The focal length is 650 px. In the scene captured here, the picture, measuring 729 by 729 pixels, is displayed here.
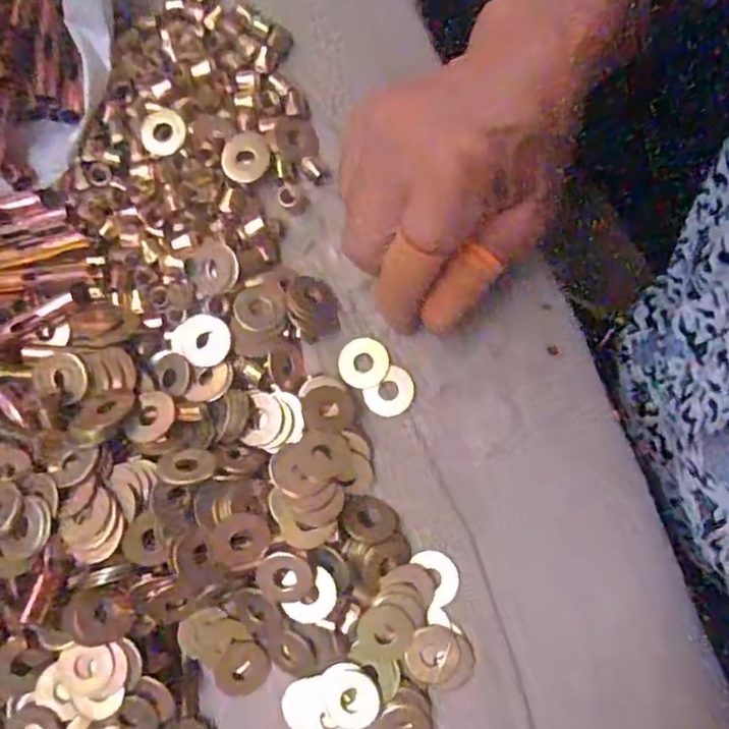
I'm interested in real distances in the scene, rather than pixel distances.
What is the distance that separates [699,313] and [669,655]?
14.8 cm

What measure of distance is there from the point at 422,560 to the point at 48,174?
0.230 meters

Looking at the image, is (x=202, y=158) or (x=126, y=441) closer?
(x=126, y=441)

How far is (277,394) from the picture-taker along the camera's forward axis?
26.3 centimetres

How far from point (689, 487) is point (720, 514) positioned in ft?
0.063

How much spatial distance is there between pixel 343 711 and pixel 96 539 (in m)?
0.113

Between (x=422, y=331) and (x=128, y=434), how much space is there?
124 mm

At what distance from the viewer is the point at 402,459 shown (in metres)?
0.265

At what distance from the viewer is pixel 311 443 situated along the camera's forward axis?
0.255m

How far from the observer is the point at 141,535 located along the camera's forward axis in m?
0.237

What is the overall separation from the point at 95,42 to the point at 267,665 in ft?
0.896

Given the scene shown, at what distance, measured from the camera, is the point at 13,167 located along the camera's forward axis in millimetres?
278

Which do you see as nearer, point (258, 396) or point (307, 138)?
point (258, 396)

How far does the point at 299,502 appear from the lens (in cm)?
24.4

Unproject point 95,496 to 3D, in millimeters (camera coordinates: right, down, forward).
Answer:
(-98, 48, 237)

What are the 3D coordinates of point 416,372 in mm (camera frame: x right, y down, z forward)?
(22, 3, 271)

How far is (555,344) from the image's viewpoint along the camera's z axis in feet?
0.895

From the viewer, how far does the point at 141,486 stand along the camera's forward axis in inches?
9.56

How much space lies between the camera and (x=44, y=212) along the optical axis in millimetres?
278

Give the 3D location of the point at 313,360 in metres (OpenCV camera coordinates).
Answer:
(-0.022, -0.002, 0.275)

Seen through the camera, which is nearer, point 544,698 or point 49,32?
point 544,698
